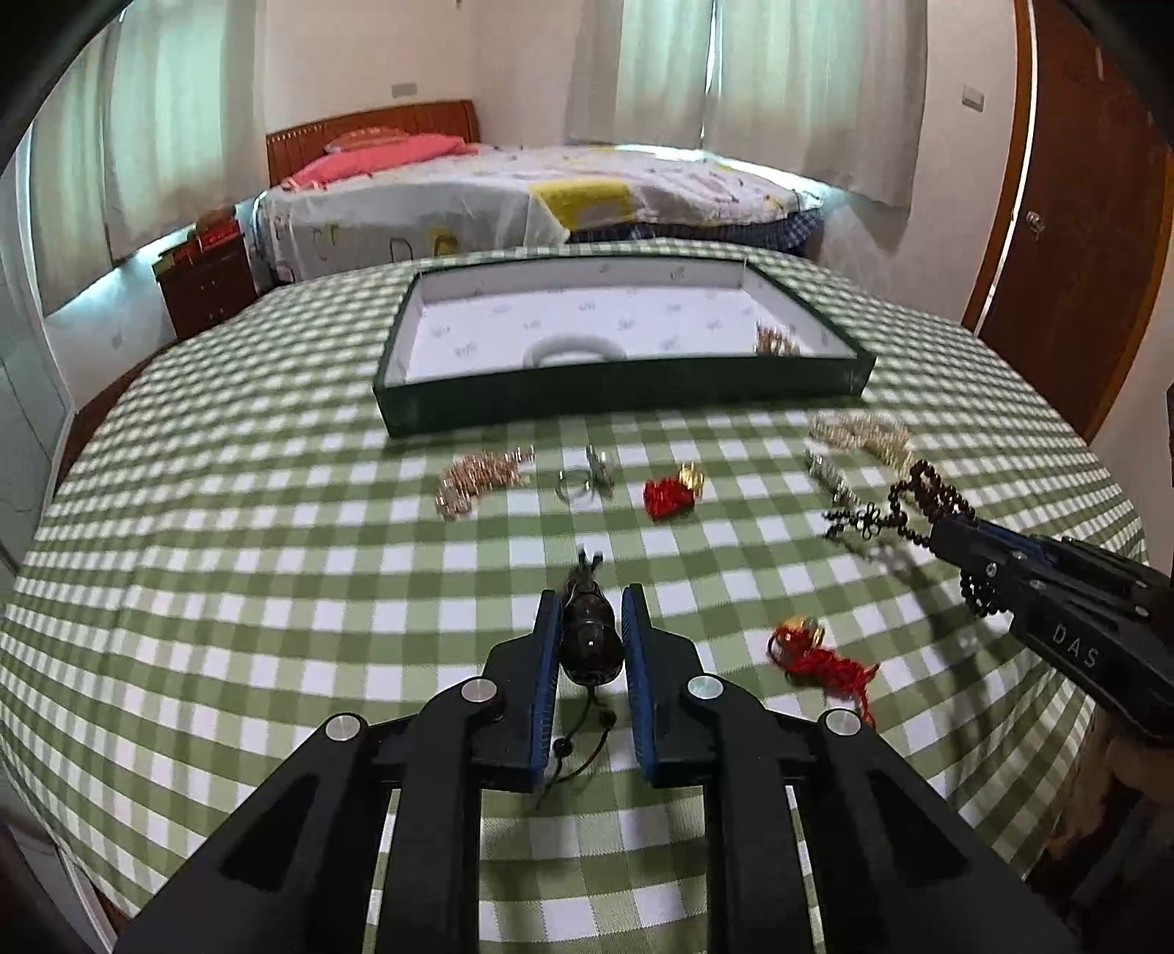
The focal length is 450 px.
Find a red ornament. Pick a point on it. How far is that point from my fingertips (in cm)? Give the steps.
Where the fingertips would meet: pixel (592, 608), depth ≈ 13.1 cm
Red ornament: pixel (666, 498), depth ≈ 20.2 cm
Forward = object depth - fingertip depth = 20.2 - 13.1 = 7.1 cm
Right of the fingertips ≈ 3.3 cm
Down from the fingertips ≈ -3.1 cm
Distance = √(forward² + right² + down²) = √(7.1² + 3.3² + (-3.1)²) = 8.4 cm
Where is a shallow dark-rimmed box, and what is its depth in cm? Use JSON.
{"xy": [475, 339], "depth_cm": 31.8}
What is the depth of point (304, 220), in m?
1.060
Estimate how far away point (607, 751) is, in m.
0.131
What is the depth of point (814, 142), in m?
1.139
